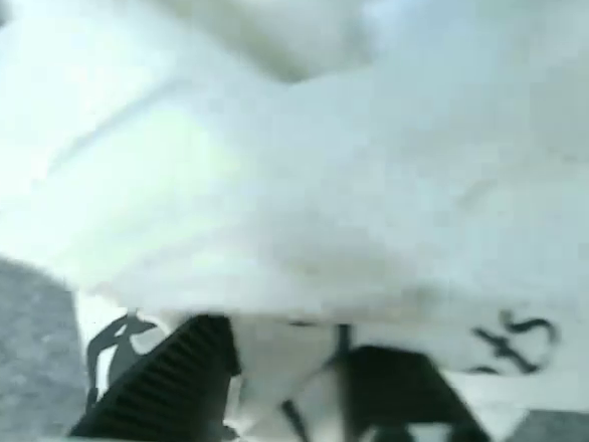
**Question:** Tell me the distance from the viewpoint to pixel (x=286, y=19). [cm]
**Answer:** 9.2 centimeters

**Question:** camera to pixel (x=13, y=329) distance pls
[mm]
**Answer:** 122 millimeters

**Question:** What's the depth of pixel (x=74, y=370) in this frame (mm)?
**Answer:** 133 millimeters

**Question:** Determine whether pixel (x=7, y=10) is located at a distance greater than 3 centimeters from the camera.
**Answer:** yes

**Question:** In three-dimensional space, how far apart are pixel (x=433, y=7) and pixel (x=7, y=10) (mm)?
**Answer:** 83 millimeters

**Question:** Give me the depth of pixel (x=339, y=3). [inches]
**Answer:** 3.6 inches

